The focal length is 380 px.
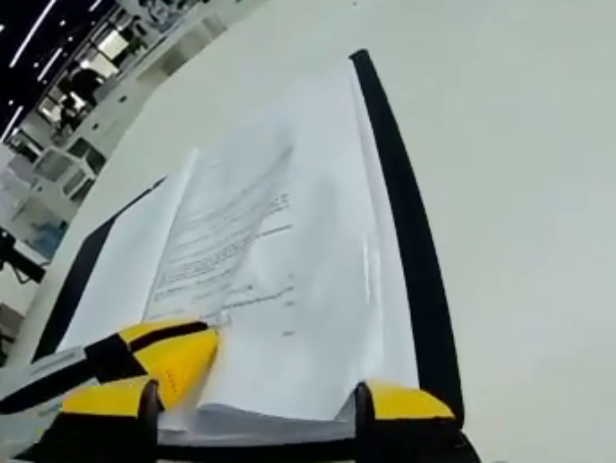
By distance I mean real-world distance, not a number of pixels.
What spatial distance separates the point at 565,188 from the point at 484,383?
3.43 inches

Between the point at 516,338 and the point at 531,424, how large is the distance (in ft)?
0.10

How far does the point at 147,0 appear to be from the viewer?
4.78m

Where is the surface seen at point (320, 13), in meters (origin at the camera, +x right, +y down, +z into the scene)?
(0.028, -0.317, 0.487)

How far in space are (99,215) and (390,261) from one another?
55.4 centimetres

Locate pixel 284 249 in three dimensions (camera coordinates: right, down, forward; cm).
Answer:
(-1.2, 0.9, 19.9)

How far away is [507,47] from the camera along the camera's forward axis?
0.669ft

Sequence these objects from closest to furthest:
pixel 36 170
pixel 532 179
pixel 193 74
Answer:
pixel 532 179 → pixel 193 74 → pixel 36 170

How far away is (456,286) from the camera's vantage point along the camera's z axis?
0.14 meters

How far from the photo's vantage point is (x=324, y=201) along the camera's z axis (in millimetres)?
204

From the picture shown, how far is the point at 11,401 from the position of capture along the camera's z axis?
0.406ft

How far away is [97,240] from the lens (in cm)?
47.2

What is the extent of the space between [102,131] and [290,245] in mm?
2858

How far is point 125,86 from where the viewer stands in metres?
2.51

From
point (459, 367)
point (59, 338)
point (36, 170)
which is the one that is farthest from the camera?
point (36, 170)

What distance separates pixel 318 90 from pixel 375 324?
0.23 meters

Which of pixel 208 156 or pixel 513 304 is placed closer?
pixel 513 304

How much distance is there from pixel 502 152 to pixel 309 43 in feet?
1.10

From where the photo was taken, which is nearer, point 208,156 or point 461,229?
point 461,229

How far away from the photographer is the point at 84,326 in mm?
322

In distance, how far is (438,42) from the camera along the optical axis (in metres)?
0.26

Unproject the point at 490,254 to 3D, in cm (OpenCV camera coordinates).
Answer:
(7.6, 1.0, 14.3)

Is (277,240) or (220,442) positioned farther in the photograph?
(277,240)
